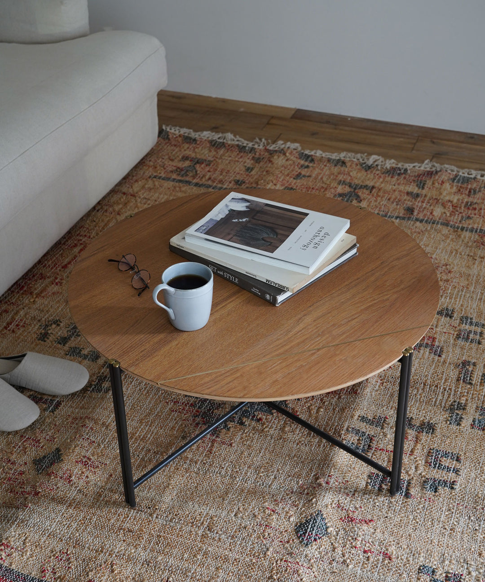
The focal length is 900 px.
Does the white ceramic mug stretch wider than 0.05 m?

Yes.

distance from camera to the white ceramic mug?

About 1.55 m from the camera.

